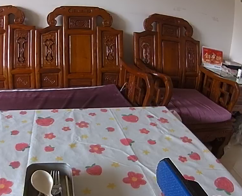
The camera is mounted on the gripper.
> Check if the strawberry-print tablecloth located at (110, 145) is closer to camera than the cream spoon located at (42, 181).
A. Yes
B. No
B. No
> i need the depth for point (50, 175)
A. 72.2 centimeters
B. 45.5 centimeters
B. 45.5 centimeters
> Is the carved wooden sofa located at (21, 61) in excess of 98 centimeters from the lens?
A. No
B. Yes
B. Yes
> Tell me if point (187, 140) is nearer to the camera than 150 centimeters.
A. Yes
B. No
A. Yes
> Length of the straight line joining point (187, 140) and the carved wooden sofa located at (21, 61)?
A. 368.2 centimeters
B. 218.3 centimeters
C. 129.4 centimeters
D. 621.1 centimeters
C. 129.4 centimeters
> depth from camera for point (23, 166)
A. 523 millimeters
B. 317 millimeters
A. 523 millimeters
